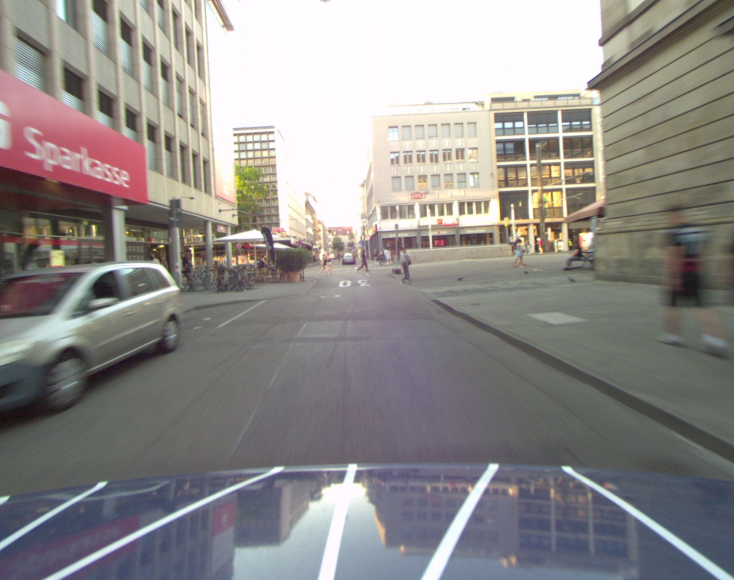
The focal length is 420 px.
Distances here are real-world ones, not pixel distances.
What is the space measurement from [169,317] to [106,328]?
186cm

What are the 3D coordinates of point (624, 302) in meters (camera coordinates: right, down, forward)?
(5.93, 0.24, 9.93)

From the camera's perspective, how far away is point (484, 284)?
671 inches

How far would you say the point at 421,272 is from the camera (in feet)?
88.0

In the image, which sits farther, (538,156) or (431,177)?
(431,177)

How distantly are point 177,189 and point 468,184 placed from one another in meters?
40.9

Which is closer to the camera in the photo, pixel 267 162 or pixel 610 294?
pixel 610 294

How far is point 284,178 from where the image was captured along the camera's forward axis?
53.8 m

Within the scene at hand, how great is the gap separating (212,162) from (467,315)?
20.4m

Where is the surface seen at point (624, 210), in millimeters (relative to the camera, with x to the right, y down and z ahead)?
(7718, -2437, 12675)

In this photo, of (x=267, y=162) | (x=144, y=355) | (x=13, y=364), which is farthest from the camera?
(x=267, y=162)

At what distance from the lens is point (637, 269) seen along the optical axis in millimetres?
12005

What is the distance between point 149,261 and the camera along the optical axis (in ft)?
68.6

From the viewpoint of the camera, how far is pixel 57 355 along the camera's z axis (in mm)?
4433

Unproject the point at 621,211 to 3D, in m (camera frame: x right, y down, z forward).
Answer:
(7.71, -2.42, 12.84)

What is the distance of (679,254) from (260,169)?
56.7 metres

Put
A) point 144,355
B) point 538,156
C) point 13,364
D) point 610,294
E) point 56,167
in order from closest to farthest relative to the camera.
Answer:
point 13,364, point 144,355, point 56,167, point 610,294, point 538,156

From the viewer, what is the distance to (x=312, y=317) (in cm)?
1103

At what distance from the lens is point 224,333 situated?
943 centimetres

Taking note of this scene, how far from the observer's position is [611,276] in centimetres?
1322

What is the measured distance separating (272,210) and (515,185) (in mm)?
31228

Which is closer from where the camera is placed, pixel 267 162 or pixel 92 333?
pixel 92 333

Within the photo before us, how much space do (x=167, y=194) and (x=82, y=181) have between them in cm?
799
